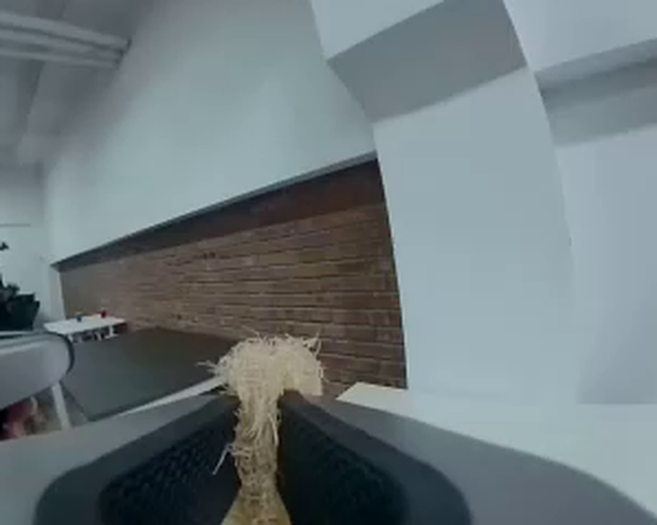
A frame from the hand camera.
I want to know how far the spot at pixel column 493, row 398 is from the camera.
75.1 cm
please estimate depth for the spot at pixel column 297, row 62
98.5 cm
The spot at pixel column 51, row 1 vs the spot at pixel column 379, row 218, which is nearer the lens?
the spot at pixel column 379, row 218
Which is the more distant of the spot at pixel column 201, row 385 and the spot at pixel column 192, row 49?
the spot at pixel column 192, row 49
What depth does the camera see the spot at pixel column 442, row 420 at?
70.6 cm
